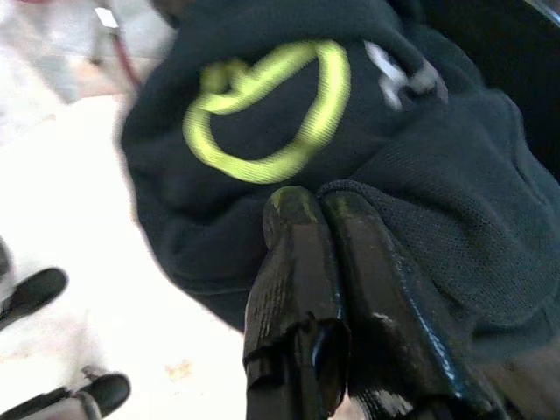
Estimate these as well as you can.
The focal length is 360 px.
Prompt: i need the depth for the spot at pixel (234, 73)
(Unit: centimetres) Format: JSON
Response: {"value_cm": 12}

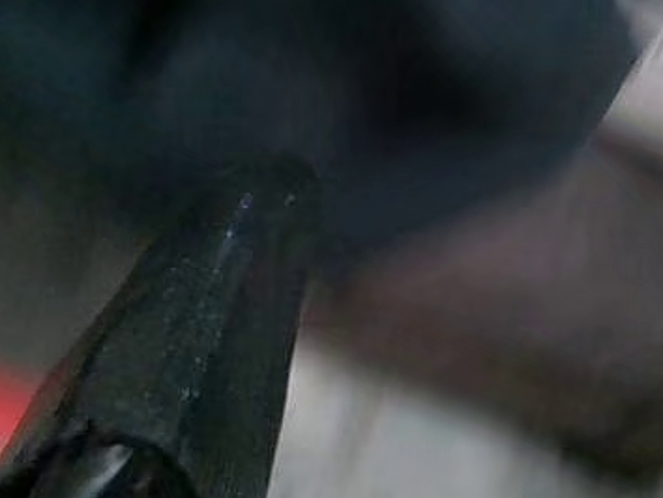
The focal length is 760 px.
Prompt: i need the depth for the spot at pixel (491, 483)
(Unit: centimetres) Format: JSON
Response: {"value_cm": 94}

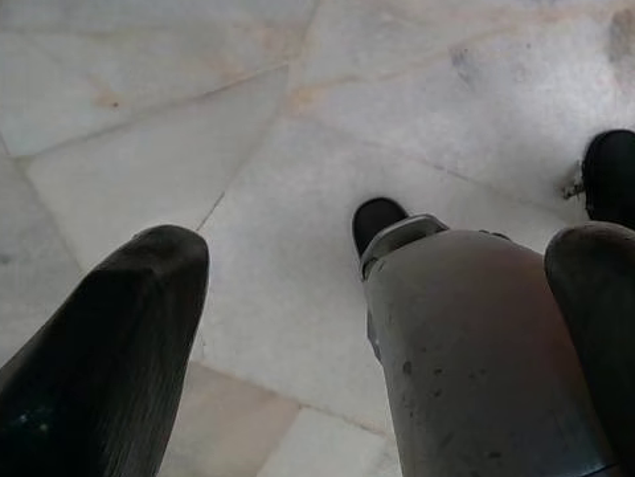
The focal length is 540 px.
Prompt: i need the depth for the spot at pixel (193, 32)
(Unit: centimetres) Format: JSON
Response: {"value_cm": 60}

